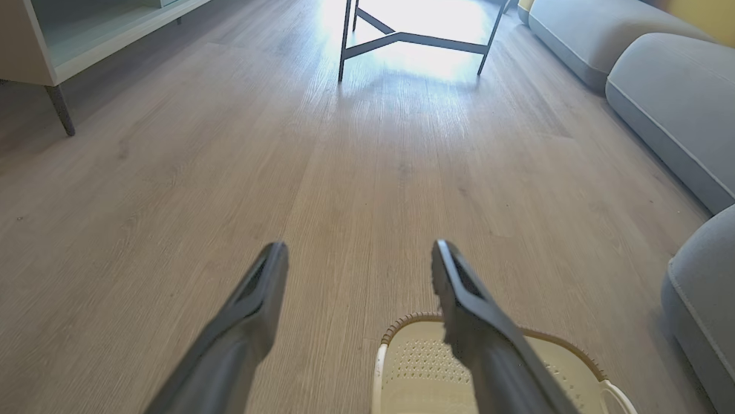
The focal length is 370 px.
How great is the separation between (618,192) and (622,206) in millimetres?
77

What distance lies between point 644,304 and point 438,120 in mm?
809

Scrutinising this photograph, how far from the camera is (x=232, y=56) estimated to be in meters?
1.442

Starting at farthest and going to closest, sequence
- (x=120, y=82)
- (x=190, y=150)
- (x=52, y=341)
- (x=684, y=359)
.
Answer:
1. (x=120, y=82)
2. (x=190, y=150)
3. (x=684, y=359)
4. (x=52, y=341)

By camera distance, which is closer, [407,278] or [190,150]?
[407,278]

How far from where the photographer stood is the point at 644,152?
1311 mm

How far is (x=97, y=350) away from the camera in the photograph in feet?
1.806

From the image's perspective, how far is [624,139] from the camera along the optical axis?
1.373 m

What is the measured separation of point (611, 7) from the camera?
1.673m

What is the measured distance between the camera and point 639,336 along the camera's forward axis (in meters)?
0.695

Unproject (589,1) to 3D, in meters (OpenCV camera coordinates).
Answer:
(1.132, -1.052, 1.803)

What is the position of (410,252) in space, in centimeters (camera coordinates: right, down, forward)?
(9.1, 9.8, 78.6)

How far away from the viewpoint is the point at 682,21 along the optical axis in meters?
1.647

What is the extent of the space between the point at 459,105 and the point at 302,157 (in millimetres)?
706

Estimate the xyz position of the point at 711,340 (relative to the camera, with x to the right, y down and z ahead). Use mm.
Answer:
(554, 216, 557)

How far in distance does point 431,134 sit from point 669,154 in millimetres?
799

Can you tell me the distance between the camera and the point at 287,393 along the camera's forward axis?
539 millimetres

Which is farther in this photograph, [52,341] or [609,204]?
[609,204]

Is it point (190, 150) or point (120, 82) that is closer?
point (190, 150)

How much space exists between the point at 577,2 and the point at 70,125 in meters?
2.300

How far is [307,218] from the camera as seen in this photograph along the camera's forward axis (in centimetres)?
82.1

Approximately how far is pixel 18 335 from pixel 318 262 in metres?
0.493

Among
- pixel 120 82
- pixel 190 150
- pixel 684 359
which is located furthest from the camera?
pixel 120 82
